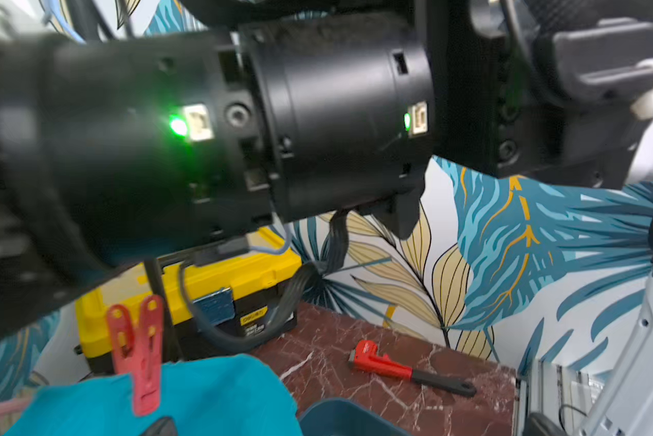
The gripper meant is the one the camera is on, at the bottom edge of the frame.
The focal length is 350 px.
With respect to the gripper, is the red clothespin located on the left or on the right? -> Left.
How far ahead, along the approach direction, is the red clothespin from the gripper fingers? -> 71 mm.
